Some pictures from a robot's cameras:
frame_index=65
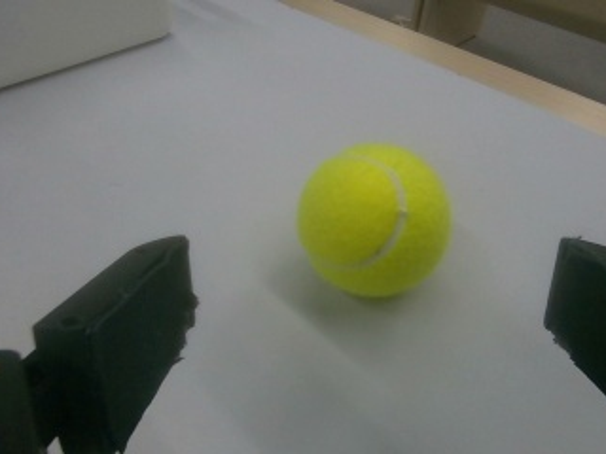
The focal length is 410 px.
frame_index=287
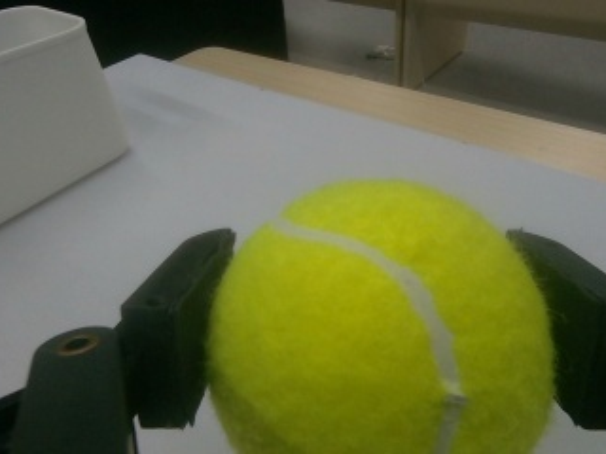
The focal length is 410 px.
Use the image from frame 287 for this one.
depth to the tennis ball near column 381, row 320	2.5 inches.
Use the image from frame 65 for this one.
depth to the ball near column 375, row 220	6.0 inches.
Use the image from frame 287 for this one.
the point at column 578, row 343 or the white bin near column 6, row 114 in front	The point at column 578, row 343.
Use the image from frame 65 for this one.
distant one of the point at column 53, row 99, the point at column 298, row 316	The point at column 53, row 99.
